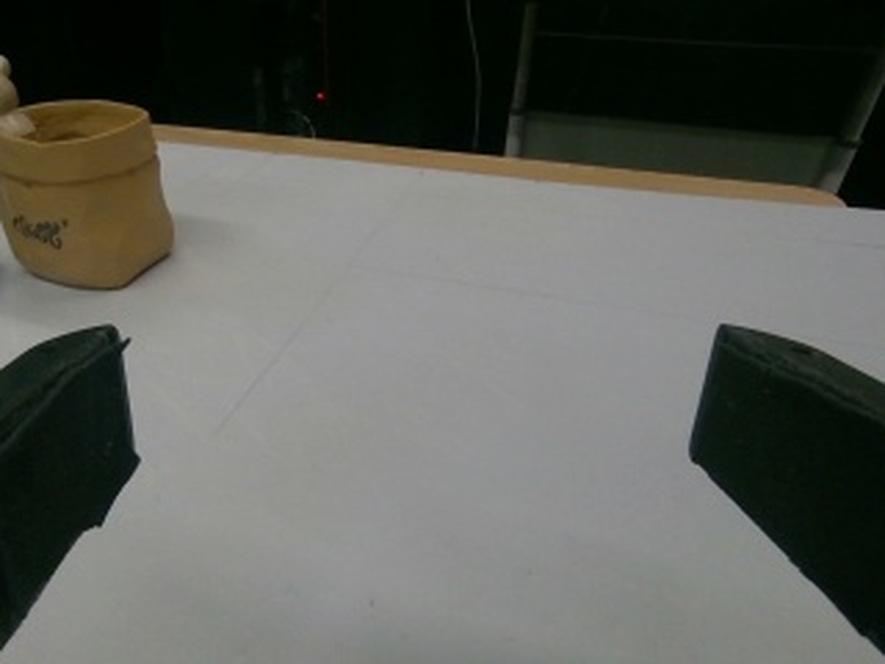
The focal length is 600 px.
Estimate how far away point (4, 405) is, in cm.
6.6
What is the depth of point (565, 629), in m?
0.16
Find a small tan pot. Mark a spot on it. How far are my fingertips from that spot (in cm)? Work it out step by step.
Where the fingertips would meet: pixel (408, 366), depth ≈ 11.2 cm
Small tan pot: pixel (73, 195), depth ≈ 27.5 cm
Forward = object depth - fingertip depth = 27.5 - 11.2 = 16.3 cm
Right of the fingertips ≈ -14.1 cm
Down from the fingertips ≈ -6.9 cm
Straight-line distance = √(forward² + right² + down²) = √(16.3² + (-14.1)² + (-6.9)²) = 22.6 cm
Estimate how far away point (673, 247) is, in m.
0.33
